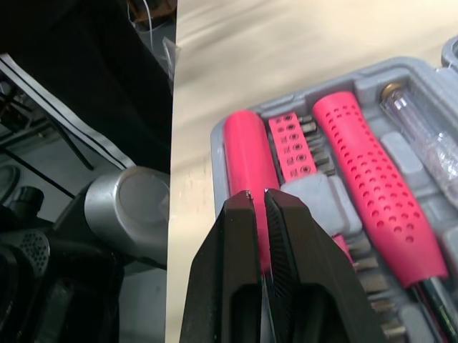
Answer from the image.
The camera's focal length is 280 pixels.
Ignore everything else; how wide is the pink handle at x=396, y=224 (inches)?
0.8 in
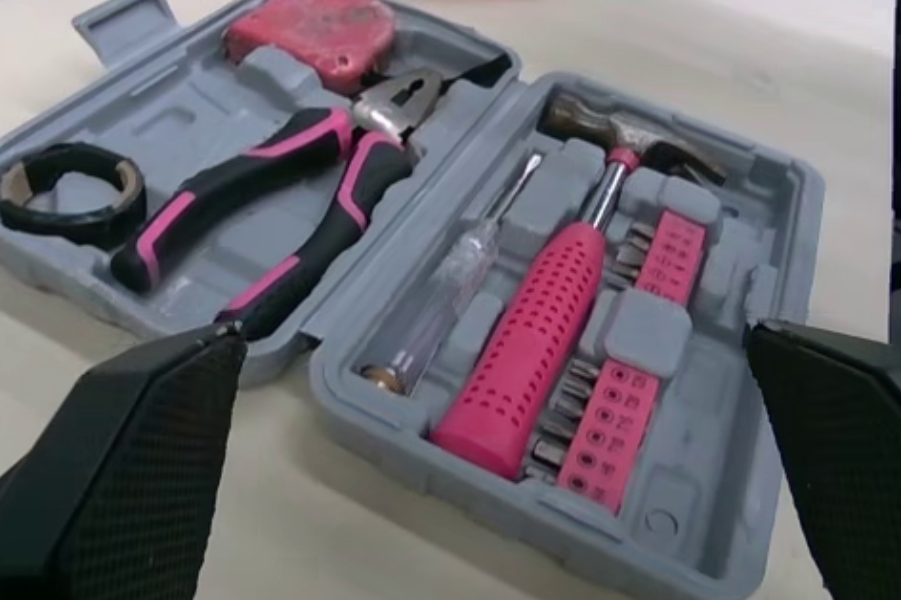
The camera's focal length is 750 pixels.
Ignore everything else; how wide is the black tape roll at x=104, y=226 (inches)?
1.8 in
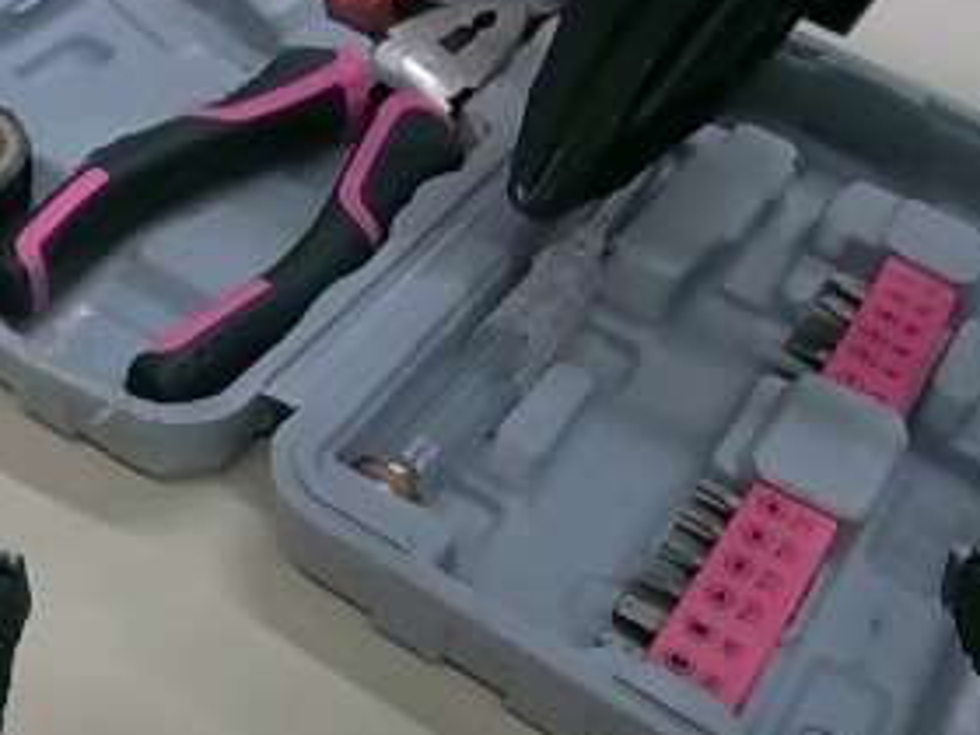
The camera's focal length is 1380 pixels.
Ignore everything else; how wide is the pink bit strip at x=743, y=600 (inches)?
0.6 in
